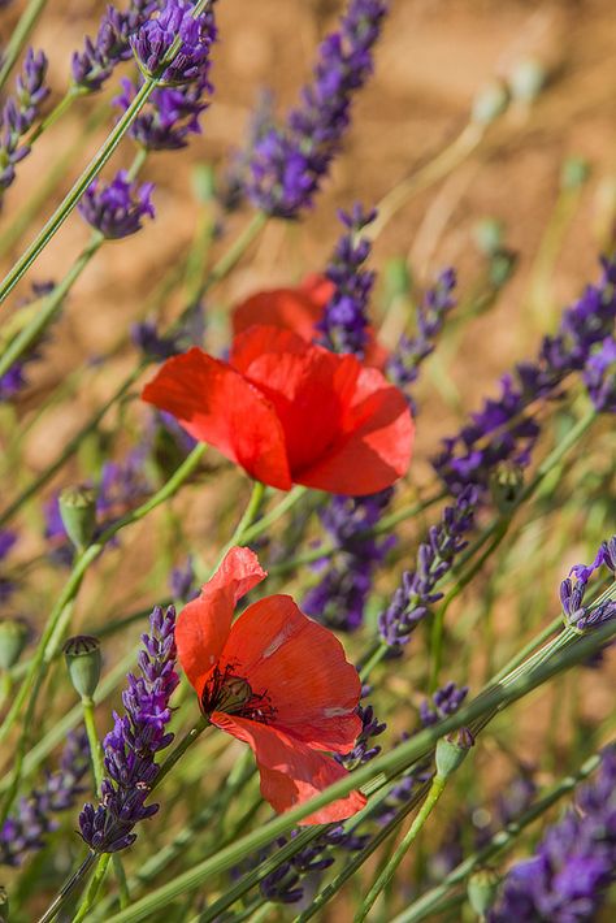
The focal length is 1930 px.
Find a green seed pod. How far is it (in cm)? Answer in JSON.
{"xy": [83, 663], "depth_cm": 43.5}
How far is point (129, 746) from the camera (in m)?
0.408
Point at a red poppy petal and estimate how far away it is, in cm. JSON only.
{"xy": [298, 672], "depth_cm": 43.6}
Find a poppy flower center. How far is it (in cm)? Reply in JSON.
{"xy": [235, 697], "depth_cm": 44.2}
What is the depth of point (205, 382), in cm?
47.5
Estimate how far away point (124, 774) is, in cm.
40.7
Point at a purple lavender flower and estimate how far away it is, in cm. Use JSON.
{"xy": [137, 741], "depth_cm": 40.6}
